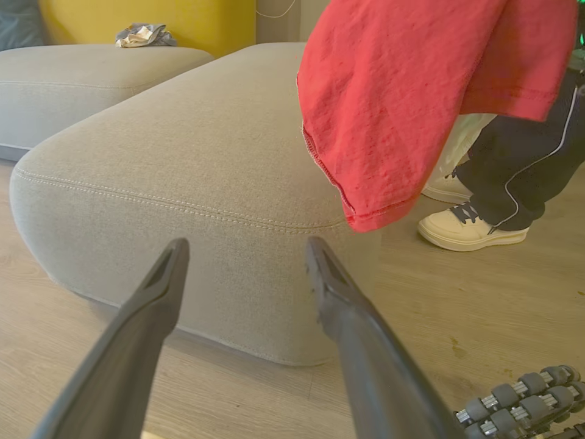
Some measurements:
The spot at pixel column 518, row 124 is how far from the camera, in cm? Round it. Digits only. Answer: 64
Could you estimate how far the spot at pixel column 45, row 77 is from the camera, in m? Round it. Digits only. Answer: 0.77
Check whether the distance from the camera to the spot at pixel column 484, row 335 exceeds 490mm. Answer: Yes.
